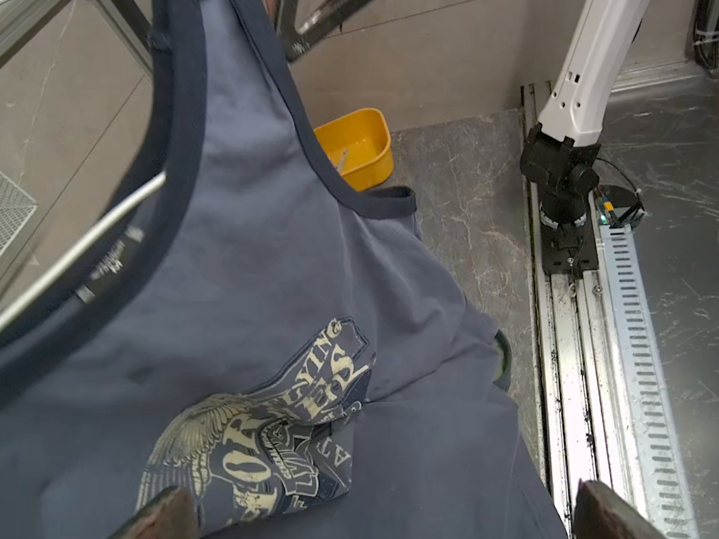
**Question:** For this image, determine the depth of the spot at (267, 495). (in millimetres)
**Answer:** 278 mm

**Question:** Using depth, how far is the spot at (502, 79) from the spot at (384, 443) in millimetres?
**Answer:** 718 mm

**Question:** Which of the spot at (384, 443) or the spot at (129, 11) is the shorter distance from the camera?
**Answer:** the spot at (384, 443)

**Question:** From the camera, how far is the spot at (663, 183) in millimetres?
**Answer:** 597 mm

